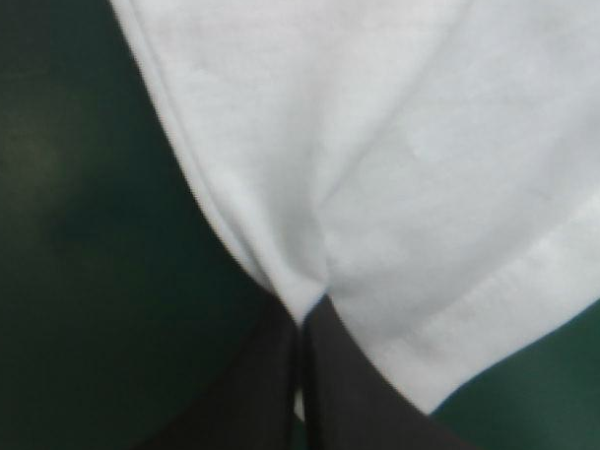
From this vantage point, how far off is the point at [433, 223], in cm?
10.9 cm
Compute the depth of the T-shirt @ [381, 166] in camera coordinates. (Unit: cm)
10.3 cm
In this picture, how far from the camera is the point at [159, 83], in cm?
8.7 cm
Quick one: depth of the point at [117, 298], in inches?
4.2 in
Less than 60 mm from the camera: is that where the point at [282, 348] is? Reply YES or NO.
NO
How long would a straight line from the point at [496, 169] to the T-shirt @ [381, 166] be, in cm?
2.6 cm
